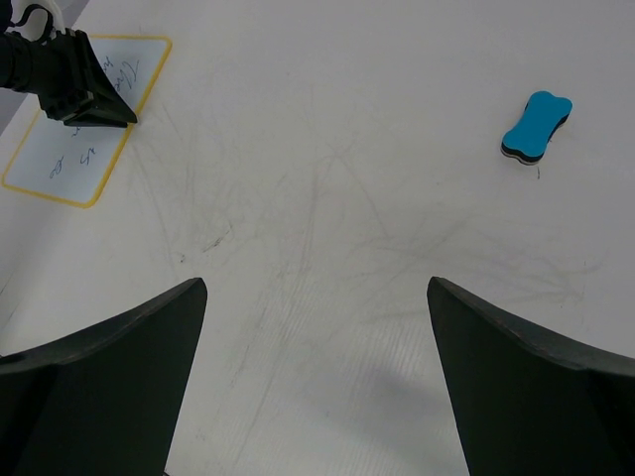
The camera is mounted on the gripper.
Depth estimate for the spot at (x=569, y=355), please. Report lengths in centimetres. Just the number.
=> 8
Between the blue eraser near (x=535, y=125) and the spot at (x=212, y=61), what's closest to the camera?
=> blue eraser near (x=535, y=125)
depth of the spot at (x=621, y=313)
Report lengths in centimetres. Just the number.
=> 32
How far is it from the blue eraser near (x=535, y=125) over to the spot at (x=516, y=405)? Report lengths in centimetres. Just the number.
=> 37
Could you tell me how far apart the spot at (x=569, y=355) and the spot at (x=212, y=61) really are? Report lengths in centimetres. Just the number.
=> 60
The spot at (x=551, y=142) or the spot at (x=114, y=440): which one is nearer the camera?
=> spot at (x=114, y=440)
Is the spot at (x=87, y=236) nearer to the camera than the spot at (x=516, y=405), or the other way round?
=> spot at (x=516, y=405)
